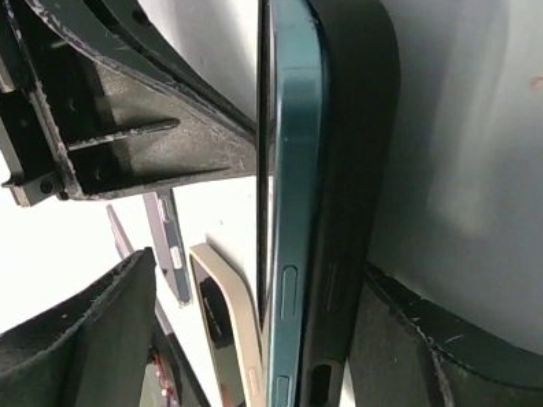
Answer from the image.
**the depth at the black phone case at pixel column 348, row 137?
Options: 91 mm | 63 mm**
91 mm

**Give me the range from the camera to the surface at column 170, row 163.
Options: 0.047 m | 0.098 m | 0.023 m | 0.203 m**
0.203 m

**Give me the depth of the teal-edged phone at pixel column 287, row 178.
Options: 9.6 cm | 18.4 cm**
9.6 cm

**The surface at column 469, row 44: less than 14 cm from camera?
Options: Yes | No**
Yes

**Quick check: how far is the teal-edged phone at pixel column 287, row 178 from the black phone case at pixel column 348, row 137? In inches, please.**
0.5 in

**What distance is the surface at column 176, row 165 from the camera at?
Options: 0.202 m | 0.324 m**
0.202 m

